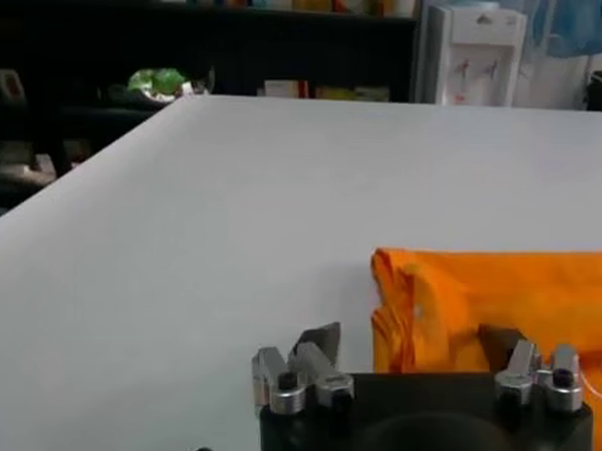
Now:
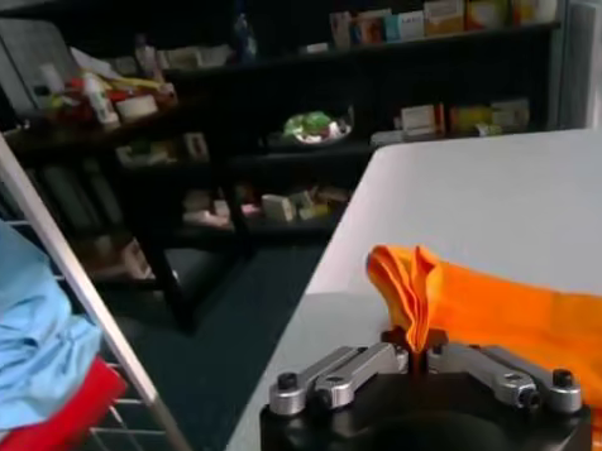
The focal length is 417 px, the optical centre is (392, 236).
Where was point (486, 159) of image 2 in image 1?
[282, 116]
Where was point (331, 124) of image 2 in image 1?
[185, 84]
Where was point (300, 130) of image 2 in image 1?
[148, 86]
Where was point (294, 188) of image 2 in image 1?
hidden
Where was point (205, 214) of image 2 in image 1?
[24, 168]
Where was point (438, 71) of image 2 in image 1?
[305, 48]
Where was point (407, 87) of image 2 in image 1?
[273, 60]
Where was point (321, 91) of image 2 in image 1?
[178, 49]
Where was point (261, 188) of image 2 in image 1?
[101, 147]
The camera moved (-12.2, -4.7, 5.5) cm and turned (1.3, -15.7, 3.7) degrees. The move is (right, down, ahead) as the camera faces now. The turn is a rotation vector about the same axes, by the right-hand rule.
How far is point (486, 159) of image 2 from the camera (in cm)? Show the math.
In image 1: (282, 116)
Lens distortion: small
With the camera's turn undone = (282, 116) rotated by (-1.3, 15.7, -3.7) degrees = (392, 134)
Parallax in x = 392 - 486 = -94 px
Pixels from centre = 392 - 392 = 0 px
Depth = (focal length * move right - pixels from centre * move ahead) / parallax = (417 * (-12.2) - 0 * 5.5) / (-94) = (-5087.4 - 0) / (-94) = -5087.4 / (-94) = 54.1 cm
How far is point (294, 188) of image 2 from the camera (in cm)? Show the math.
In image 1: hidden, so can't triangulate
Estimated depth: about 205.9 cm
